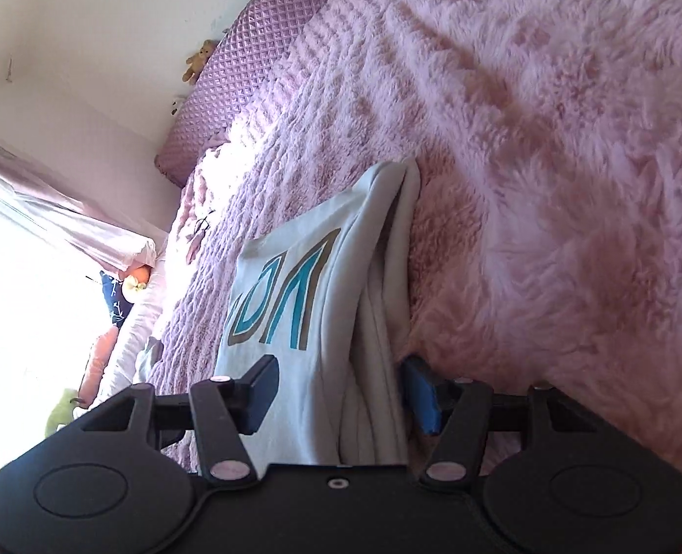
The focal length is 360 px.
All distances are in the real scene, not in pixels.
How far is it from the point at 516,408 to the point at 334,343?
0.07 metres

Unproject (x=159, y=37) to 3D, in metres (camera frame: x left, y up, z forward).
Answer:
(1.149, 1.525, 1.736)

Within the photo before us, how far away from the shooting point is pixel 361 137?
361mm

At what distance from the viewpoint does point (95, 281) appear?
2210 mm

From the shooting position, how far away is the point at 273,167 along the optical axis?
0.75 meters

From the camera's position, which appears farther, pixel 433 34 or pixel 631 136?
pixel 433 34

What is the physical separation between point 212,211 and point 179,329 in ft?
2.93

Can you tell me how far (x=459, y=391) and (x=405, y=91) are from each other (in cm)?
31.1

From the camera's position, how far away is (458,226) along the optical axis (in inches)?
6.37

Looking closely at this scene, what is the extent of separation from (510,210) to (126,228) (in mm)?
1973

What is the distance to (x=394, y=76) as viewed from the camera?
0.37 m

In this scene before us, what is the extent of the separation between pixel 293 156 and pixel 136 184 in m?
1.91

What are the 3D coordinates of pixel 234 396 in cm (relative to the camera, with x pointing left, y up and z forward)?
(3.0, -3.3, 9.5)

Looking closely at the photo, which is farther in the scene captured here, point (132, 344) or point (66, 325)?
point (66, 325)

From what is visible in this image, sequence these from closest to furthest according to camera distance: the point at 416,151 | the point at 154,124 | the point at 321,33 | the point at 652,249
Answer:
the point at 652,249, the point at 416,151, the point at 321,33, the point at 154,124

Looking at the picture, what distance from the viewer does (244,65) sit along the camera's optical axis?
1692 mm

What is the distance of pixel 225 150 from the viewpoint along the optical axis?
170.7cm

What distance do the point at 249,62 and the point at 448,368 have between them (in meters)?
2.02

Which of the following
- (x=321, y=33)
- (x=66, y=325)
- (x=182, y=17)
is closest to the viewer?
(x=321, y=33)

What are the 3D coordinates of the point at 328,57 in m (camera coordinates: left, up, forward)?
(0.041, 0.738, 1.073)

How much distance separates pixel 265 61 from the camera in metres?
1.66

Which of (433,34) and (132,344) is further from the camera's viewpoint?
(132,344)

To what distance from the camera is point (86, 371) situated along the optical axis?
1.55 m
